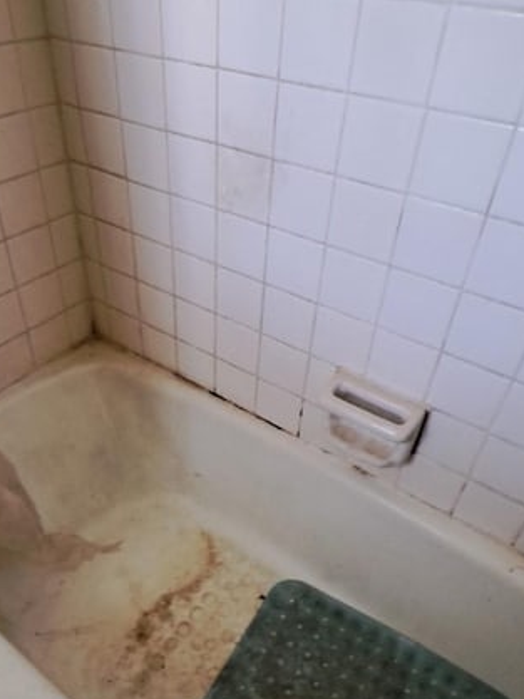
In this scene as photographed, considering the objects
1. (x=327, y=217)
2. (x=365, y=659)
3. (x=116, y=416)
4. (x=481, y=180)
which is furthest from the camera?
(x=116, y=416)

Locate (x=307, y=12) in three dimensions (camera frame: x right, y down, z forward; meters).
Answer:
(0.06, -0.47, 0.85)

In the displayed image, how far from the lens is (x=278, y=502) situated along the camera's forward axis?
1286 mm

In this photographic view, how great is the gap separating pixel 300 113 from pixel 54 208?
61 cm

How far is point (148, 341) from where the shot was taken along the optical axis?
1.37 m

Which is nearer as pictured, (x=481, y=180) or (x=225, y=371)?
(x=481, y=180)

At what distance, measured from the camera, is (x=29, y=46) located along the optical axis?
1.10 meters

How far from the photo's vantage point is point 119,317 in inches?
54.8

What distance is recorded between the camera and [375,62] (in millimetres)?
829

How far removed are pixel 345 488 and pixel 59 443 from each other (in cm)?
68

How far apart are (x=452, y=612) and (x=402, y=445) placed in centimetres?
37

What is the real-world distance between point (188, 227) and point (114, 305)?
13.5 inches

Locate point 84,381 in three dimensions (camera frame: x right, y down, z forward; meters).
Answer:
(-0.44, 0.08, 1.37)

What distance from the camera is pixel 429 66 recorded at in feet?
2.61

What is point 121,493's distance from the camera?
1421 mm

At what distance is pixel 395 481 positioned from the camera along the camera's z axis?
3.72 ft

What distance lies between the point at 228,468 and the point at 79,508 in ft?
1.25

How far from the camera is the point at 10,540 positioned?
1.14 m

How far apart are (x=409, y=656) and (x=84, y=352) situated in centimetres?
100

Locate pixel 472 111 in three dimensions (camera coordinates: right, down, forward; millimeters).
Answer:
(267, -301, 788)

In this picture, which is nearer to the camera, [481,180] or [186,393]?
[481,180]

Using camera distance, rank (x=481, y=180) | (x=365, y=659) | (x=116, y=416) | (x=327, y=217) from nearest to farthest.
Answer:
(x=481, y=180) → (x=327, y=217) → (x=365, y=659) → (x=116, y=416)

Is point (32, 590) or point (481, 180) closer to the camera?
point (481, 180)
